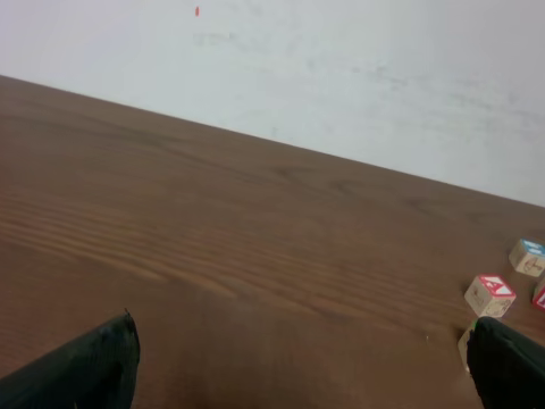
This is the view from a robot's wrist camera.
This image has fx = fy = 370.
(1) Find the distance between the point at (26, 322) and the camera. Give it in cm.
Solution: The depth is 26.8 cm.
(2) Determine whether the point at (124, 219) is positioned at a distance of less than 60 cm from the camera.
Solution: yes
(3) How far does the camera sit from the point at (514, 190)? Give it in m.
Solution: Roughly 0.584 m.
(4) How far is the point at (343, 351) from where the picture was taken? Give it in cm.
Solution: 28.7 cm, roughly.
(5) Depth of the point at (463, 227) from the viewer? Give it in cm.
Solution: It's 48.3 cm away.
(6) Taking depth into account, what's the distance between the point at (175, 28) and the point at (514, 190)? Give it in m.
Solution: My estimate is 0.595 m.
